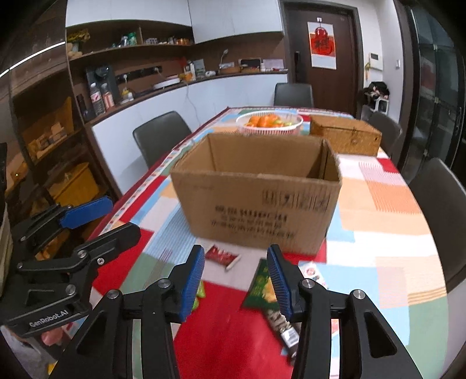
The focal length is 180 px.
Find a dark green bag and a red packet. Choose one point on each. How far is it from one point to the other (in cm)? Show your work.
Dark green bag: at (261, 287), depth ≈ 22.6 cm
Red packet: at (221, 256), depth ≈ 28.2 cm
Gap in the image plane ≈ 6.4 cm
Depth gap = 28.2 − 22.6 = 5.6 cm
Distance = √(gap in the image plane² + depth gap²) = √(6.4² + 5.6²) = 8.5 cm
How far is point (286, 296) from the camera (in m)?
0.075
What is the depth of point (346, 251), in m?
0.266
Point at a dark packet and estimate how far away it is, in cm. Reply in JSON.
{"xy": [280, 324], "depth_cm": 18.8}
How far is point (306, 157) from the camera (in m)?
0.307
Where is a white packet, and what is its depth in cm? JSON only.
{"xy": [313, 271], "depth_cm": 24.3}
